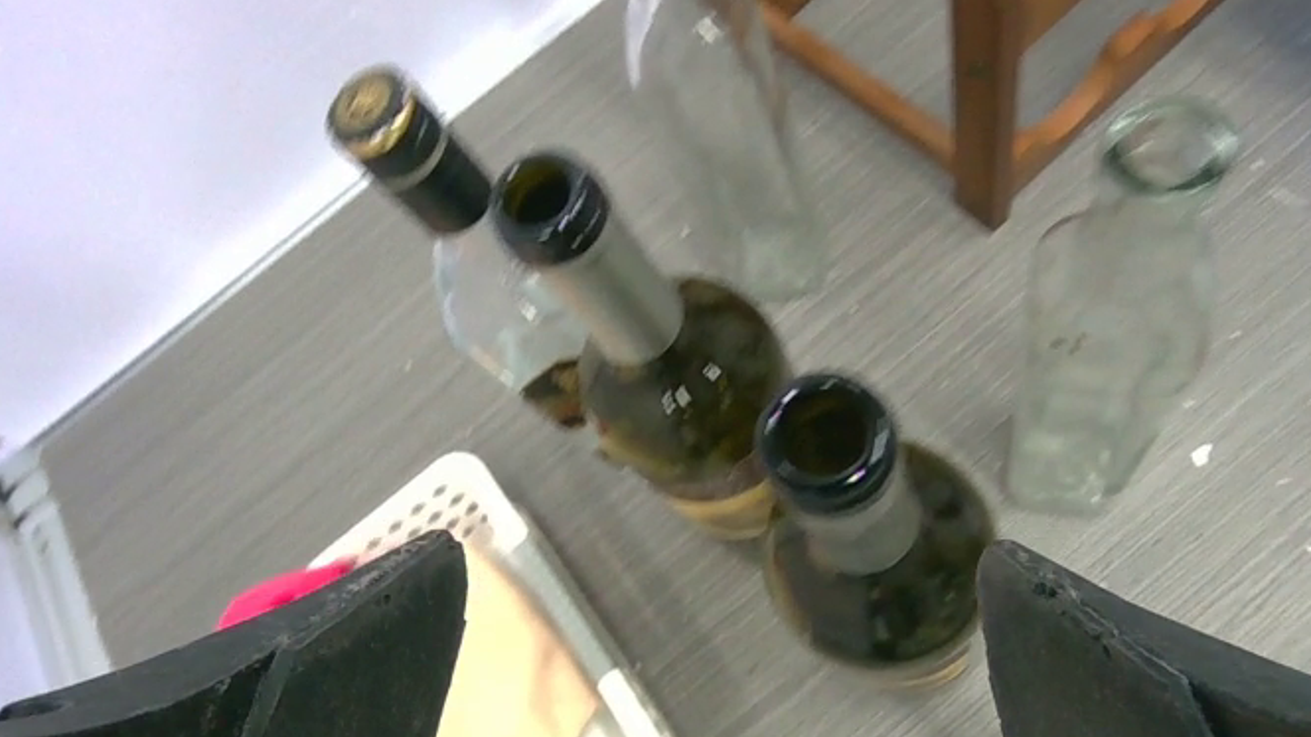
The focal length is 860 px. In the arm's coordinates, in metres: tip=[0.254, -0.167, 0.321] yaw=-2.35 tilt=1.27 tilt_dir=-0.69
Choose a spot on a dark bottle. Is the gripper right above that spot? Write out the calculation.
Dark bottle: at (682, 358)
Spot straight below the gripper: (825, 655)
Gap right in the image: about -0.036 m
Gap up in the image: about 0.086 m
Image right, in the arm's axes = (cos(yaw), sin(yaw)) = (cos(-2.35), sin(-2.35)) = (-0.703, -0.711)
Image up, in the arm's axes = (-sin(yaw), cos(yaw)) = (0.711, -0.703)
Move = gap right * image right + gap up * image up = -0.036 * (-0.703, -0.711) + 0.086 * (0.711, -0.703) = (0.086, -0.035) m
New position = tip + move = (0.254, -0.167) + (0.086, -0.035) = (0.340, -0.202) m
Distance to move = sqrt(0.086^2 + (-0.035)^2) = 0.093 m
Lined up (within 0.02 m)? 0.093 >= 0.02, so no
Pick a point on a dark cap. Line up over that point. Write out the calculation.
Dark cap: at (385, 127)
Spot straight below the gripper: (825, 655)
Gap right in the image: about -0.105 m
Gap up in the image: about 0.136 m
Image right, in the arm's axes = (cos(yaw), sin(yaw)) = (cos(-2.35), sin(-2.35)) = (-0.703, -0.711)
Image up, in the arm's axes = (-sin(yaw), cos(yaw)) = (0.711, -0.703)
Move = gap right * image right + gap up * image up = -0.105 * (-0.703, -0.711) + 0.136 * (0.711, -0.703) = (0.171, -0.021) m
New position = tip + move = (0.254, -0.167) + (0.171, -0.021) = (0.425, -0.188) m
Distance to move = sqrt(0.171^2 + (-0.021)^2) = 0.172 m
Lined up to begin with (within 0.02 m)? 0.172 >= 0.02, so no
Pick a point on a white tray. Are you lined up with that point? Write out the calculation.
White tray: at (451, 500)
Spot straight below the gripper: (825, 655)
Gap right in the image: about -0.214 m
Gap up in the image: about 0.104 m
Image right, in the arm's axes = (cos(yaw), sin(yaw)) = (cos(-2.35), sin(-2.35)) = (-0.703, -0.711)
Image up, in the arm's axes = (-sin(yaw), cos(yaw)) = (0.711, -0.703)
Move = gap right * image right + gap up * image up = -0.214 * (-0.703, -0.711) + 0.104 * (0.711, -0.703) = (0.224, 0.079) m
New position = tip + move = (0.254, -0.167) + (0.224, 0.079) = (0.478, -0.088) m
Distance to move = sqrt(0.224^2 + 0.079^2) = 0.238 m
Lined up (within 0.02 m)? 0.238 >= 0.02, so no
